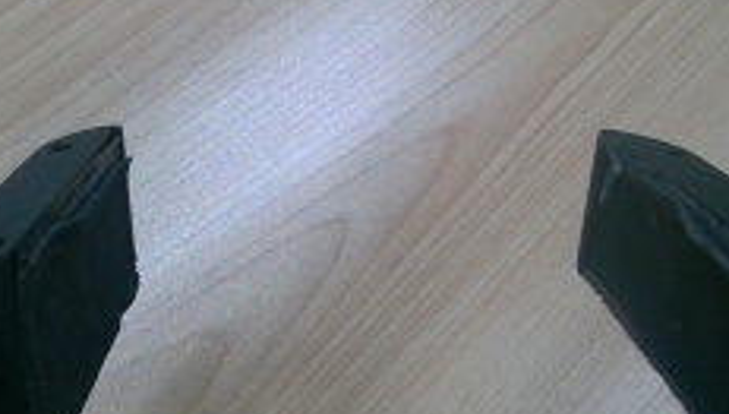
In camera coordinates, the point at (408,317) has a depth of 162 millimetres.
The range from the camera to the point at (367,178) is 174 millimetres.
Between the point at (257,36) and the point at (408,317), the distance is 85 millimetres.
The point at (367,178) lies at a distance from the point at (601,48) of about 85 millimetres.
From the look of it, the point at (231,165) is 167 millimetres from the camera.
From where the picture was taken, the point at (257,36) is about 183 millimetres away.
The point at (143,17) sits 178 millimetres from the camera.
